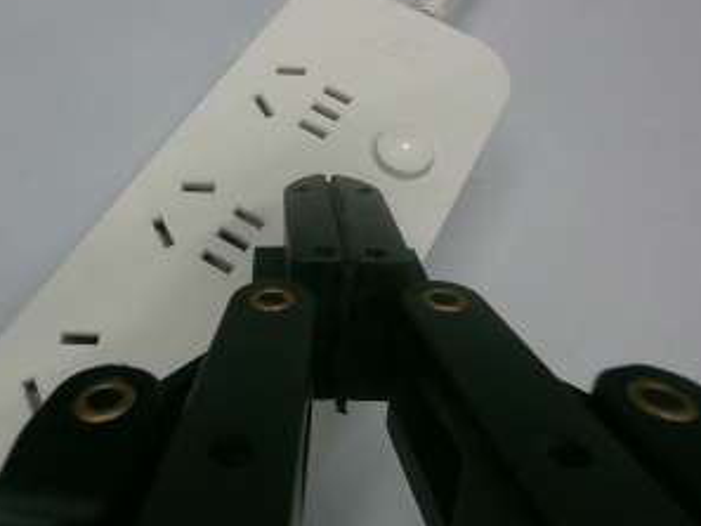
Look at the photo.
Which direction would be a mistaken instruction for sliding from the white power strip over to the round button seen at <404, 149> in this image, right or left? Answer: Left
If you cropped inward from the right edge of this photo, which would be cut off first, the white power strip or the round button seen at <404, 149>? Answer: The round button
